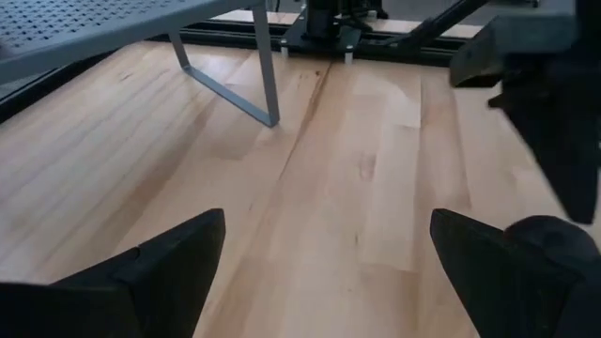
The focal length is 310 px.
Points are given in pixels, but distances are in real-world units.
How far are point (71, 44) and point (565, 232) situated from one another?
34.5 cm

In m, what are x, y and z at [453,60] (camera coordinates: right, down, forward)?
(0.088, -0.065, 0.177)

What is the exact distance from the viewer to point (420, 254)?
248mm

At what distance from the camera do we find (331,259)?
0.247 metres

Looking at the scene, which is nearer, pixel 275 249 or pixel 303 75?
pixel 275 249

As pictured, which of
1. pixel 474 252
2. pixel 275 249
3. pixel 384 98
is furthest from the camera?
pixel 384 98

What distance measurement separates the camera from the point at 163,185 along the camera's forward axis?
30.9 centimetres

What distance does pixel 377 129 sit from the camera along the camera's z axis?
36.4 cm

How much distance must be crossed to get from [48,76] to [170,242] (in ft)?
1.755

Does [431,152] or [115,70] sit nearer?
[431,152]

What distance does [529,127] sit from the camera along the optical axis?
17.1cm

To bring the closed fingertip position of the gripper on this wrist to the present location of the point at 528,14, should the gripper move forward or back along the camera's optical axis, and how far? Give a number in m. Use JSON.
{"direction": "forward", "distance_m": 0.023}

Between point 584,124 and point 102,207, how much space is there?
0.363m

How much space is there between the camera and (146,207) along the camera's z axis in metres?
0.290

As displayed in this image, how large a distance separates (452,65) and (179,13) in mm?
196

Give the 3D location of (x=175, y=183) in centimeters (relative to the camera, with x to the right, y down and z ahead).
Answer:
(-13.1, 1.2, 31.1)

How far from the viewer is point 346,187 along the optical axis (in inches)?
11.86

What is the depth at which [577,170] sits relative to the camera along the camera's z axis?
14.9 cm

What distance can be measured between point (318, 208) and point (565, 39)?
0.669 feet

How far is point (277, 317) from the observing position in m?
0.217

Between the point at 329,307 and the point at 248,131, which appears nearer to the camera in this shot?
the point at 329,307

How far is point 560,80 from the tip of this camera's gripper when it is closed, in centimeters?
12.3

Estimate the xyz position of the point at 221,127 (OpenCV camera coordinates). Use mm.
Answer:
(-101, -56, 375)

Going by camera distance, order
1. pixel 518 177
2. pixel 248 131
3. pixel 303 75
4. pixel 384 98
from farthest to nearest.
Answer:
pixel 303 75
pixel 384 98
pixel 248 131
pixel 518 177

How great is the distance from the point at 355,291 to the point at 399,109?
25.0 cm

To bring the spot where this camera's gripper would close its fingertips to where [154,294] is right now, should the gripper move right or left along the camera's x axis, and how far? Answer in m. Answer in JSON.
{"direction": "left", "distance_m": 0.042}

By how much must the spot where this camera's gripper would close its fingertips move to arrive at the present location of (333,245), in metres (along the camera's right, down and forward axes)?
(0.016, 0.043, 0.146)
